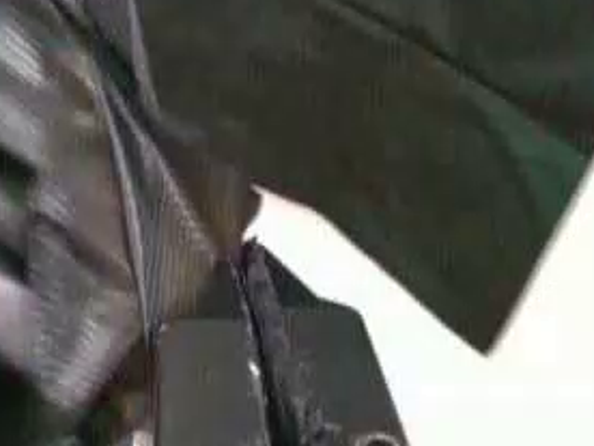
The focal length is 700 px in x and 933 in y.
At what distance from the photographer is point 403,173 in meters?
0.457

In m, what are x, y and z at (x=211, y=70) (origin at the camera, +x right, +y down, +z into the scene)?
(-0.056, -0.074, 0.462)

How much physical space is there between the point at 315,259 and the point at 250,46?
6.14 inches

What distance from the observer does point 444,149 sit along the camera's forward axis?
0.440 metres

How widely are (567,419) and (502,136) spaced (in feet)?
0.687

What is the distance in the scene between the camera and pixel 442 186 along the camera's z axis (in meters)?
0.451

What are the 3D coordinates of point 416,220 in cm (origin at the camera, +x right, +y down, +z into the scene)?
(7.3, 0.0, 46.9)

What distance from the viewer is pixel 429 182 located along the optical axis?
1.489ft

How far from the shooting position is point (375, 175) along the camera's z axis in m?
0.465

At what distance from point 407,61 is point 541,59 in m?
0.068

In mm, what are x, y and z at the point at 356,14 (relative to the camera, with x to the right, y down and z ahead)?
(32, -89, 419)

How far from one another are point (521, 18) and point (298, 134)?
0.469 feet

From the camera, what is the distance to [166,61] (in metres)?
0.462

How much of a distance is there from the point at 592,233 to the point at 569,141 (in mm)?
88

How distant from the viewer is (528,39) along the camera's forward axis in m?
0.393

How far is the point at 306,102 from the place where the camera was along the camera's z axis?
1.497 ft

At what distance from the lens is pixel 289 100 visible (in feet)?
1.510

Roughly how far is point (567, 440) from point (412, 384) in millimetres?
113
